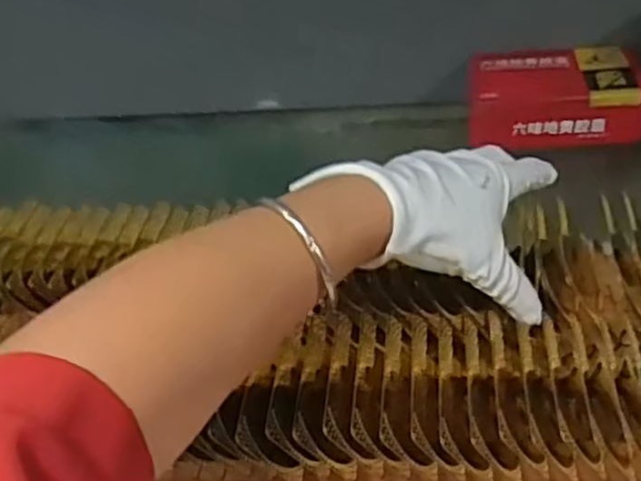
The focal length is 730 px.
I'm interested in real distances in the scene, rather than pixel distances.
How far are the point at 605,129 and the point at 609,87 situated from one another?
0.04m

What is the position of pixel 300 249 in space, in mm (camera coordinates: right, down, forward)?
(-8, 4, 313)

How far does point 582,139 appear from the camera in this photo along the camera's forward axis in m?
0.70

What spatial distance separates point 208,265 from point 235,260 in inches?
0.48

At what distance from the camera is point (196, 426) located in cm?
28.2

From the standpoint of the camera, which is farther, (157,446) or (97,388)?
(157,446)

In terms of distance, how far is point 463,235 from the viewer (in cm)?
37.2

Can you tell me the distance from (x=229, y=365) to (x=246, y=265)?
0.04 m

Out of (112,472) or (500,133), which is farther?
(500,133)

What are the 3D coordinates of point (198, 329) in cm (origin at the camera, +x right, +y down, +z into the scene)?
(-4.5, 3.4, 27.2)

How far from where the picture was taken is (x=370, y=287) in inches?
17.07

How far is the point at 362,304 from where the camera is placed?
445 millimetres

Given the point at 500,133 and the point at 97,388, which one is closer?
the point at 97,388

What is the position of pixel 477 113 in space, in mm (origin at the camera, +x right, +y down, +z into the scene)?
(154, -122, 721)

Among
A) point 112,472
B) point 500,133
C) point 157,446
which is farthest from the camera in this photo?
point 500,133

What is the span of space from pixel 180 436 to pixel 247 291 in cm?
6.1

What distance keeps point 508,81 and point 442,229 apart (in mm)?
399

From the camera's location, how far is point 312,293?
1.060 feet

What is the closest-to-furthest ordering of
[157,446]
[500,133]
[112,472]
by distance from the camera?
[112,472]
[157,446]
[500,133]

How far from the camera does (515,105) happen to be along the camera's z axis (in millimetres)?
705

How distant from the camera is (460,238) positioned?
37.1 centimetres

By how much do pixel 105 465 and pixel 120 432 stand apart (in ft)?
0.04

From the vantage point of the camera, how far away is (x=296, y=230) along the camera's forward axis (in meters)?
0.32
